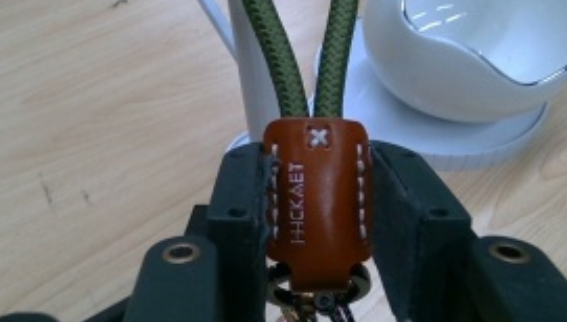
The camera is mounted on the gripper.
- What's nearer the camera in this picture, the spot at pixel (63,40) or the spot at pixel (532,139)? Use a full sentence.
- In the depth comparison of the spot at pixel (63,40) and the spot at pixel (532,139), the closer one is the spot at pixel (532,139).
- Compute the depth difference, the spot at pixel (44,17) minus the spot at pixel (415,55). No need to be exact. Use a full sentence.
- The camera's distance to the spot at pixel (44,17) is greater than its distance to the spot at pixel (415,55) by 6 in.
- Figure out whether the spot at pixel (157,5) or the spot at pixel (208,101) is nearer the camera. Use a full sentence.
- Weighing the spot at pixel (208,101) against the spot at pixel (157,5) for camera distance, the nearer is the spot at pixel (208,101).
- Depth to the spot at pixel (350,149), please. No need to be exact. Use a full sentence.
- The distance from the camera to the spot at pixel (350,149) is 4 in.
